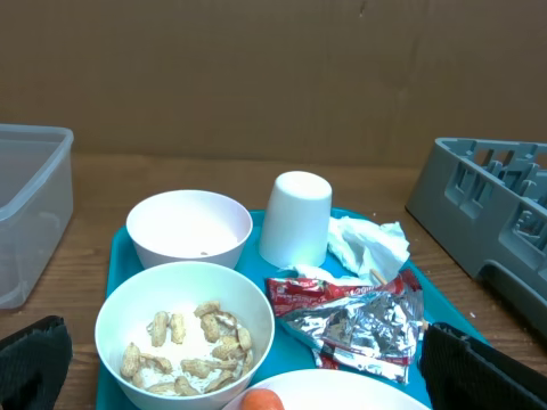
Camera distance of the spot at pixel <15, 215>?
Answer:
25 cm, roughly.
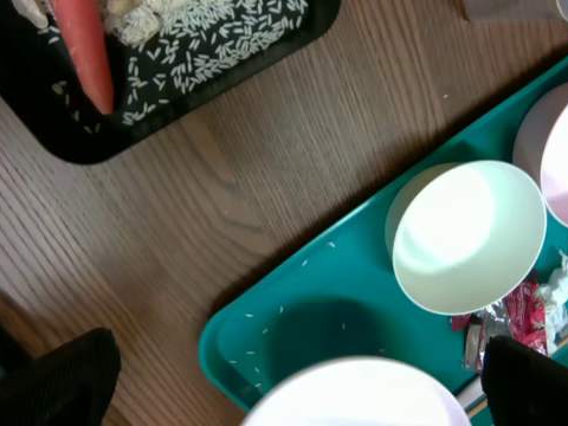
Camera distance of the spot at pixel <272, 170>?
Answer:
28 cm, roughly.
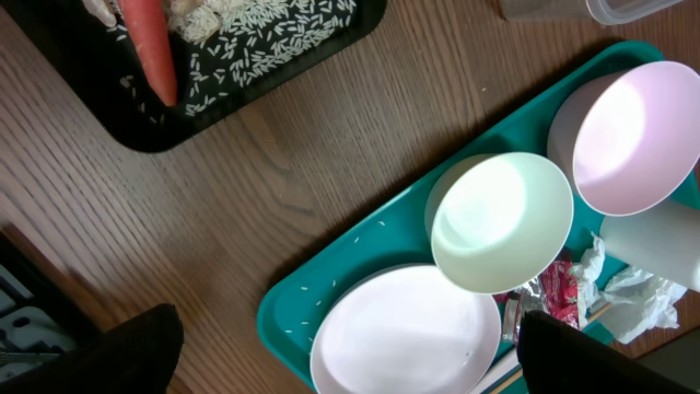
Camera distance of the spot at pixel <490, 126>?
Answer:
30 cm, roughly.
